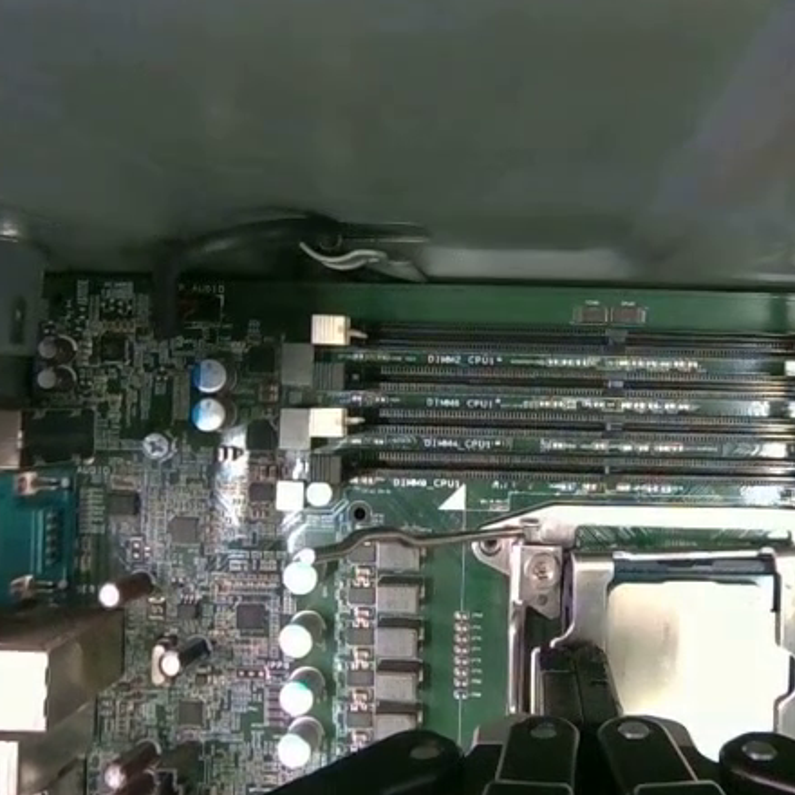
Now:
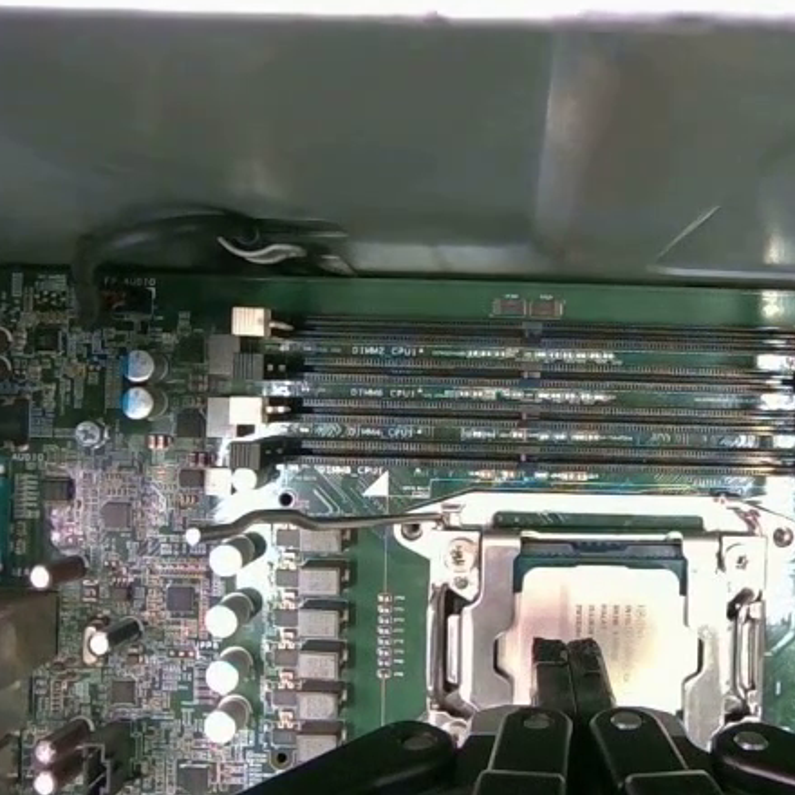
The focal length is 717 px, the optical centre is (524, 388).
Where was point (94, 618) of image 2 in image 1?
[162, 637]
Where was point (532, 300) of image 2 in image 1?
[613, 307]
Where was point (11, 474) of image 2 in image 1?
[76, 487]
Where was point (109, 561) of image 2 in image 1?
[176, 577]
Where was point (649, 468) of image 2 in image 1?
[735, 480]
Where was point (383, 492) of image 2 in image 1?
[460, 506]
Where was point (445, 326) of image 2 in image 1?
[524, 333]
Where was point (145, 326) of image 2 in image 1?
[213, 334]
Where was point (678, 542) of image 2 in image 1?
[768, 557]
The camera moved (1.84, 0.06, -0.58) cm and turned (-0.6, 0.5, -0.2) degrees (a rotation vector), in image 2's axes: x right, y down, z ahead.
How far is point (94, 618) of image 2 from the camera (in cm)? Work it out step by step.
In image 1: (162, 637)
Lens distortion: small
Without the rotation = (162, 637) rotated by (0.6, -0.5, 0.2) degrees = (155, 628)
Shift in x = 155 - 94 = 61 px
Pixels from centre = 155 - 524 = -369 px
Depth = (focal length * move right - pixels from centre * move ahead) / shift = (717 * 1.84 - (-369) * (-0.58)) / 61 = (1319.28 - 214.02) / 61 = 1105.26 / 61 = 18.1 cm
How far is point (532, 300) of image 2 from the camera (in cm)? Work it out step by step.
In image 1: (613, 307)
Lens distortion: small
Without the rotation = (613, 307) rotated by (0.6, -0.5, 0.2) degrees = (607, 300)
Shift in x = 607 - 532 = 75 px
Pixels from centre = 607 - 524 = 83 px
Depth = (focal length * move right - pixels from centre * move ahead) / shift = (717 * 1.84 - 83 * (-0.58)) / 75 = (1319.28 - (-48.14)) / 75 = 1367.42 / 75 = 18.2 cm
